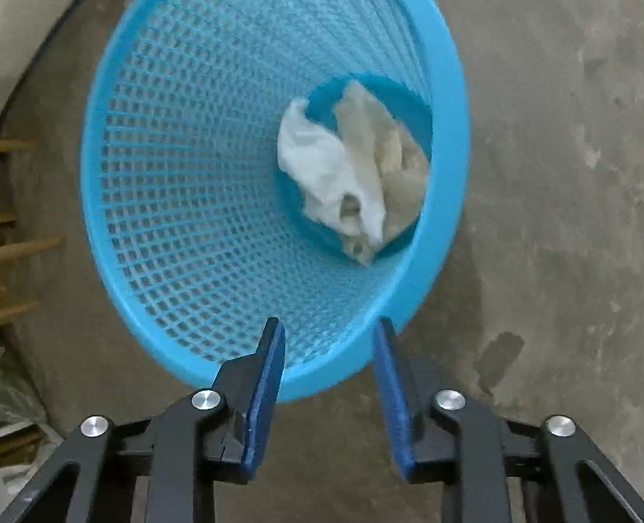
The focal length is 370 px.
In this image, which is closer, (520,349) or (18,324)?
(520,349)

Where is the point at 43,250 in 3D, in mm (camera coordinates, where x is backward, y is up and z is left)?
(-678, 15, 643)

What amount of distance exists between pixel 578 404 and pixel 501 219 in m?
0.173

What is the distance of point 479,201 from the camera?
0.259 meters

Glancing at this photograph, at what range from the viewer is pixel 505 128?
0.784ft

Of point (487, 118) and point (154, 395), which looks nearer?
point (487, 118)

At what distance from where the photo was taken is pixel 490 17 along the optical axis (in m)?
0.224

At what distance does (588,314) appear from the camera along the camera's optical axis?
8.99 inches

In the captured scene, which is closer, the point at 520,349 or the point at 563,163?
the point at 563,163

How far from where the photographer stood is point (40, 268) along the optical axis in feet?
2.317

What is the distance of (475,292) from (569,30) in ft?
0.740

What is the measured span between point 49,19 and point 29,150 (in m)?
0.332

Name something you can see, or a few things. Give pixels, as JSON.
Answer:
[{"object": "blue mesh trash basket", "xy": [198, 182]}]

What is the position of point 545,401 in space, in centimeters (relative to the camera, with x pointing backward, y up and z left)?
(-25.2, -12.0, -18.5)

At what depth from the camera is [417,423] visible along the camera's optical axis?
6.8 cm

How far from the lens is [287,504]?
421 millimetres

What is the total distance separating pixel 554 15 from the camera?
19.8 cm

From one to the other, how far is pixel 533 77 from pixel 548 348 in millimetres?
210
